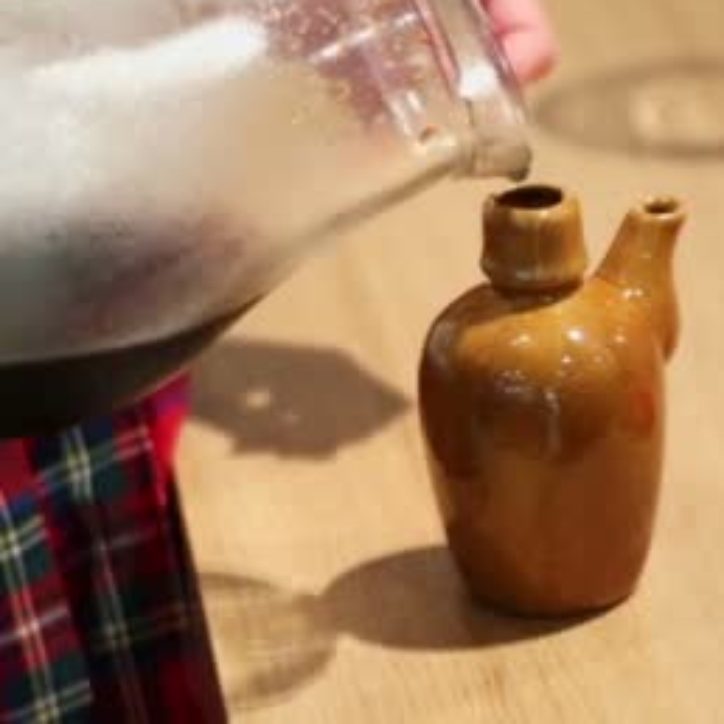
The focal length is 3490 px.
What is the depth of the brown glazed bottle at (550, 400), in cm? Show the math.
Edges: (564, 189), (518, 616)
Real size ≈ 12.3 cm
Size in the image = √((564 − 518)² + (616 − 189)²) = 429 px
Depth = focal length × real size / size in the image = 3490 × 12.3 / 429 = 100.1 cm
